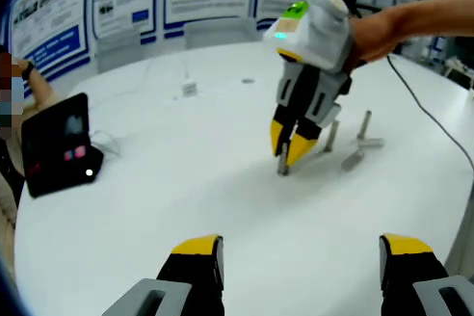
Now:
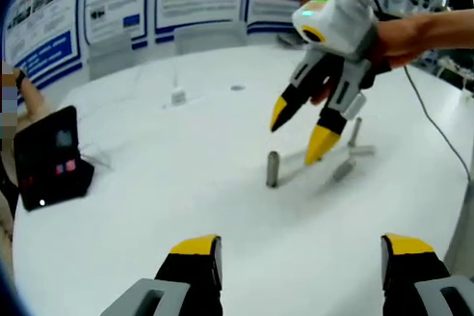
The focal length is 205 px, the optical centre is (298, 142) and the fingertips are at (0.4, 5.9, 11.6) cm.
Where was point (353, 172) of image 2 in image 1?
[360, 165]
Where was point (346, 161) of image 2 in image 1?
[355, 152]
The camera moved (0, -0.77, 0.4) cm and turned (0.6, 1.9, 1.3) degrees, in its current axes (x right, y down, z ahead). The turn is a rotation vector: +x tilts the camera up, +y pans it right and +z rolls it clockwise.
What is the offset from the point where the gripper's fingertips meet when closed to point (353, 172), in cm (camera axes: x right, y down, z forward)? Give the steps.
Match in image 1: (360, 165)
Lens distortion: small
Corrected for the turn = (360, 165) rotated by (-0.6, -1.9, -1.3) degrees = (353, 166)
Disparity in y = 166 - 172 = -6 px, too small to triangulate
Depth ~ 32.1 cm
Right of the camera ~ 8.9 cm
Down from the camera ~ 4.9 cm
Offset = (right, down, depth) - fingertips = (8.9, 4.9, 32.1) - (0.4, 5.9, 11.6) = (8.5, -1.0, 20.5) cm
Would closing now pinch that exact spot? no
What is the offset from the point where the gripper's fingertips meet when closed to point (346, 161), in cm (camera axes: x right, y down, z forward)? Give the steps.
Match in image 1: (355, 152)
Lens distortion: small
Corrected for the turn = (355, 152) rotated by (-0.6, -1.9, -1.3) degrees = (348, 153)
Disparity in y = 153 - 161 = -8 px, too small to triangulate
Depth ~ 33.1 cm
Right of the camera ~ 7.9 cm
Down from the camera ~ 3.1 cm
Offset = (right, down, depth) - fingertips = (7.9, 3.1, 33.1) - (0.4, 5.9, 11.6) = (7.5, -2.8, 21.5) cm
Would closing now pinch that exact spot? no
